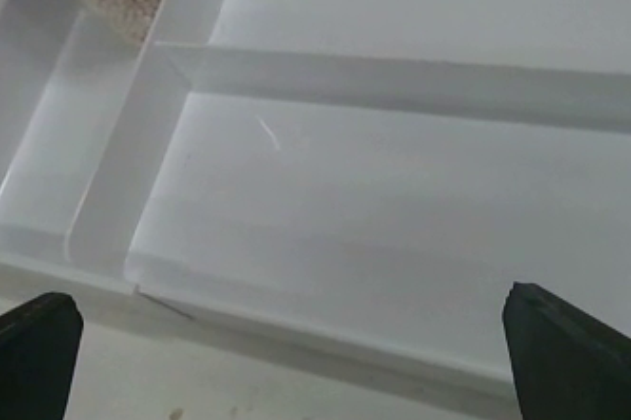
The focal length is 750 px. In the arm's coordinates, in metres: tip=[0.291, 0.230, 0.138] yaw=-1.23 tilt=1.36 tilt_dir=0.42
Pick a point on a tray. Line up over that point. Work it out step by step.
Tray: pixel (554, 16)
Where the gripper would land: (438, 414)
Error right in the picture ≈ 0.059 m
Error up in the picture ≈ 0.142 m
Picture right, in the arm's axes = (cos(yaw), sin(yaw)) = (cos(-1.23), sin(-1.23)) = (0.334, -0.942)
Picture up, in the arm's axes = (-sin(yaw), cos(yaw)) = (0.942, 0.334)
Move = error right × picture right + error up × picture up = 0.059 × (0.334, -0.942) + 0.142 × (0.942, 0.334) = (0.153, -0.008) m
Target = tip + move = (0.291, 0.230) + (0.153, -0.008) = (0.444, 0.222) m
Length of the move = √(0.153² + (-0.008)²) = 0.153 m
Lined up before moving (within 0.02 m)? 0.153 ≥ 0.02, so no
